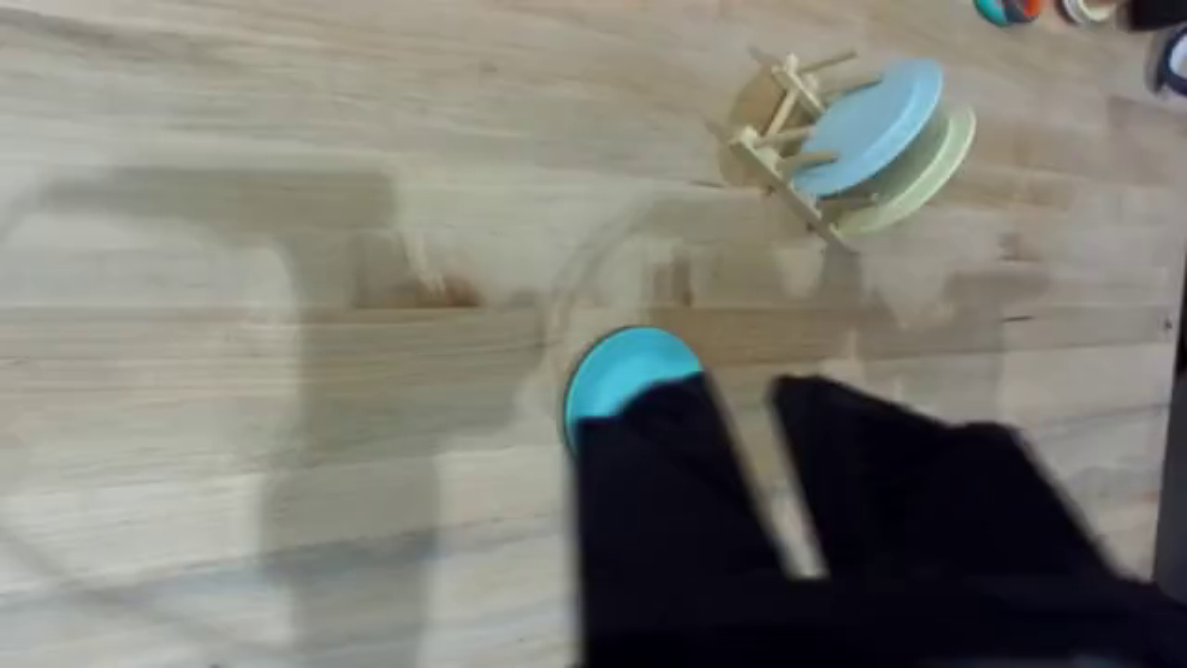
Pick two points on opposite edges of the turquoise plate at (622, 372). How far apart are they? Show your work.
True span ≈ 9.9 cm
Opposite edges: (563, 409), (678, 338)
Span in the image = √((678 − 563)² + (409 − 338)²) = 135 px
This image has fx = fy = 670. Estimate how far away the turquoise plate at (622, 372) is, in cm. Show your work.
Distance from the camera = focal length × true span ÷ span in the image = 670 × 9.9 ÷ 135 = 49.1 cm
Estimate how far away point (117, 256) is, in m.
0.339
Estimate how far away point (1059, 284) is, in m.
0.711
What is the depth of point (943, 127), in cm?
45.1
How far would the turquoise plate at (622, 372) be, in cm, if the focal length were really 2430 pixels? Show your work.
Distance from the camera = focal length × true span ÷ span in the image = 2430 × 9.9 ÷ 135 = 178.2 cm
